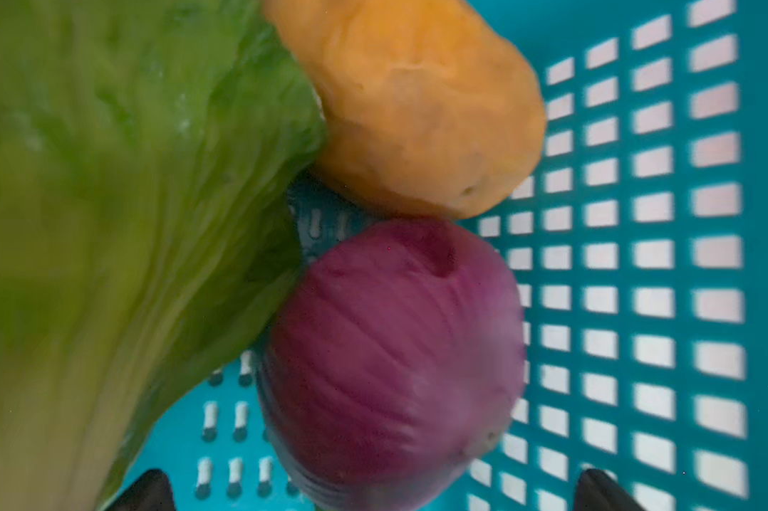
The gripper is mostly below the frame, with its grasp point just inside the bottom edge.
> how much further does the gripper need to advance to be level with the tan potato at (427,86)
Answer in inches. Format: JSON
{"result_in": 2}
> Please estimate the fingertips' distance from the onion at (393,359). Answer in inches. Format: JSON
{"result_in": 1}
